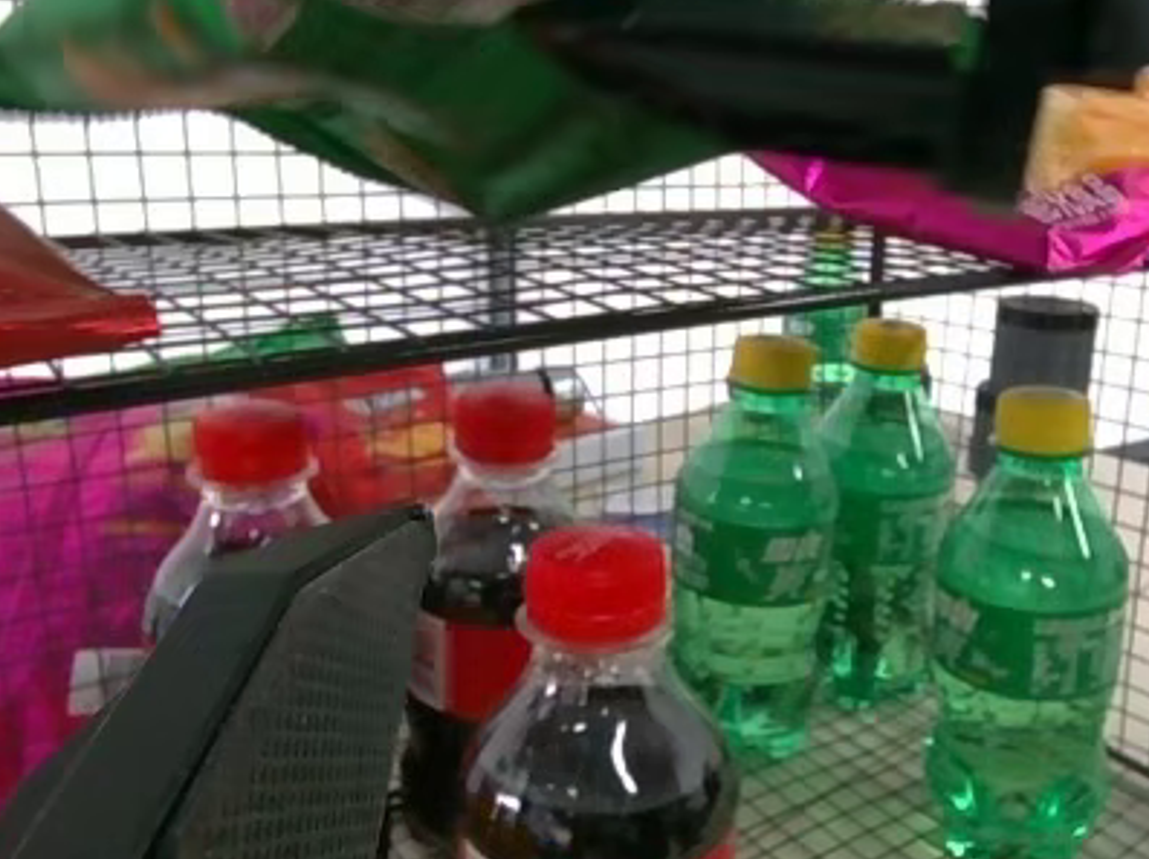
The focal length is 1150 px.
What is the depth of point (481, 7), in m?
0.163
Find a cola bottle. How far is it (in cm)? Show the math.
Location: (600, 854)
Endpoints: (461, 821), (733, 821)
Span in the image = 733 - 461 = 272 px
True span: about 5.7 cm
Distance from the camera = focal length * true span / span in the image = 1150 * 5.7 / 272 = 24.1 cm
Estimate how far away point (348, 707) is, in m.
0.081
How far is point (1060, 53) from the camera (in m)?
0.146
